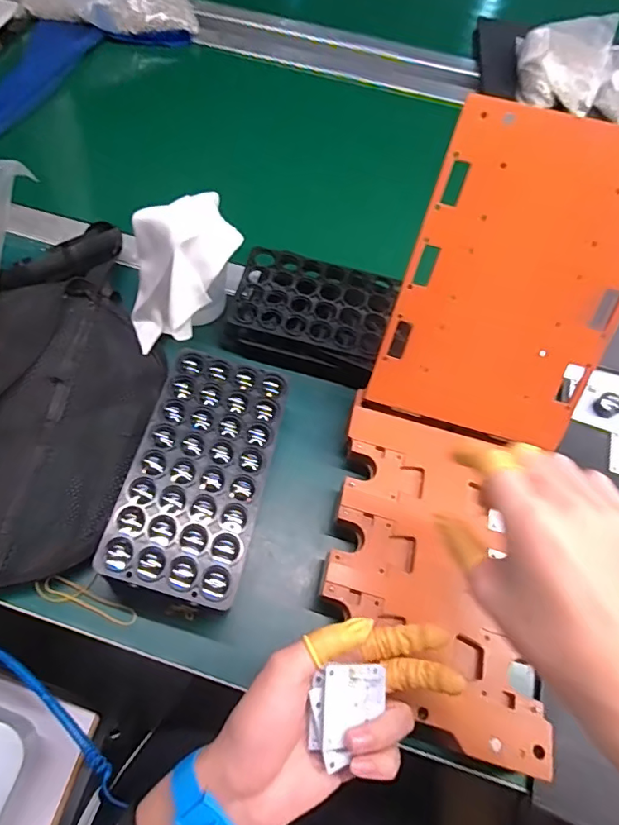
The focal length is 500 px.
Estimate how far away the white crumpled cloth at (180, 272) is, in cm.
45.4
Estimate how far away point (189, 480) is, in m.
0.382
